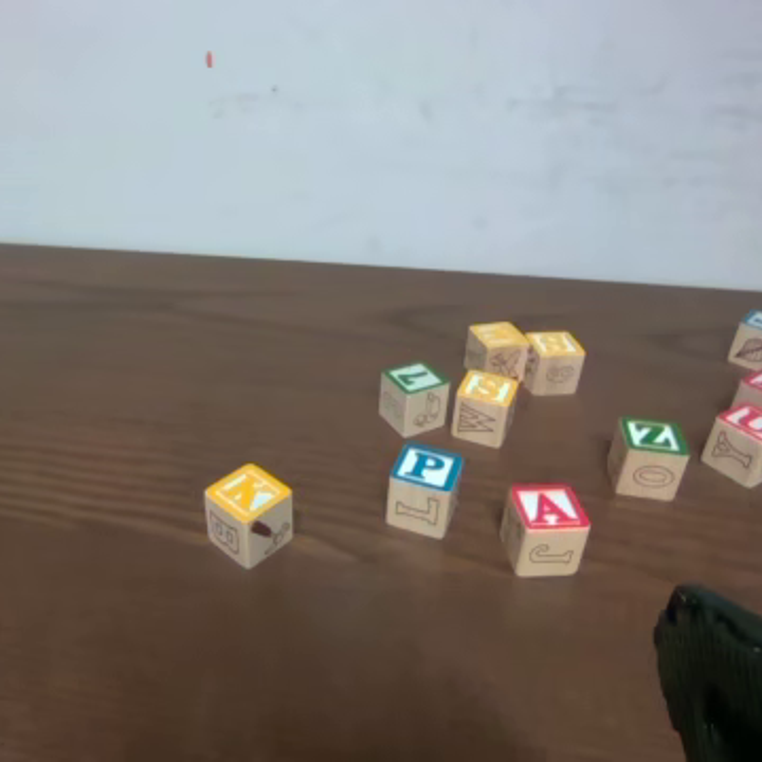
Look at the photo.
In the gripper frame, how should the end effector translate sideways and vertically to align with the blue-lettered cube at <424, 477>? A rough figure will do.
Right 0.05 m, down 0.11 m
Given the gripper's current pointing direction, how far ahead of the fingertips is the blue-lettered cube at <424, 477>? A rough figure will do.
Approximately 0.20 m
